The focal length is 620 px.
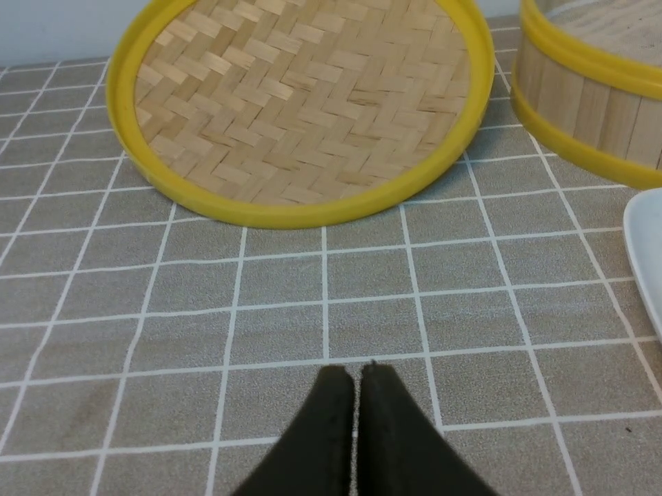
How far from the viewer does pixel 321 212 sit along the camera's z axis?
1.191 feet

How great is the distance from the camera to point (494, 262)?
0.332 meters

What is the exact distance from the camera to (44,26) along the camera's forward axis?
574mm

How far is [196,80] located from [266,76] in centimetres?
5.0

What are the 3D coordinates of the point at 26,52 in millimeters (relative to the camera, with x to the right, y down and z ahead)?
(-281, -181, 587)

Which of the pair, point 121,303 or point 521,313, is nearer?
point 521,313

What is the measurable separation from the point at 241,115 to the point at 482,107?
16.4cm

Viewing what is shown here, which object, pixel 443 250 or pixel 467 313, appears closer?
pixel 467 313

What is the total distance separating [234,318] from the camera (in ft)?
1.043

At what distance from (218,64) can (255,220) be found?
0.155 m

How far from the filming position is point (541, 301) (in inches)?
12.16

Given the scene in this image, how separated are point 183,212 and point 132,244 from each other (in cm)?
3.7

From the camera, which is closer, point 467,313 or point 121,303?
point 467,313

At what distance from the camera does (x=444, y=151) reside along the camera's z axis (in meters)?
0.380

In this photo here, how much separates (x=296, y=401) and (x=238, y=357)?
0.040 m

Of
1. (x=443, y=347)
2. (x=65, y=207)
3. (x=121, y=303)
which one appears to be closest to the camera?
(x=443, y=347)

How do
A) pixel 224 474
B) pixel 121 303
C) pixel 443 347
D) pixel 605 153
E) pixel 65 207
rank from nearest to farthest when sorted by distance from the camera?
pixel 224 474 → pixel 443 347 → pixel 121 303 → pixel 605 153 → pixel 65 207

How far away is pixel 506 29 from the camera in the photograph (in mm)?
552

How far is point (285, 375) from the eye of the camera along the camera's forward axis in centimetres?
28.8

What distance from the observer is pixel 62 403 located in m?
0.287

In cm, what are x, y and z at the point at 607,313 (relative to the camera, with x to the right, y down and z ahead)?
(13.3, 3.2, 29.9)

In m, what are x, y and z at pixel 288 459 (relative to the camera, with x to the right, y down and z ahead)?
(-0.006, 0.028, 0.081)

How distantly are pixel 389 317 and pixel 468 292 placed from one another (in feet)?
0.143
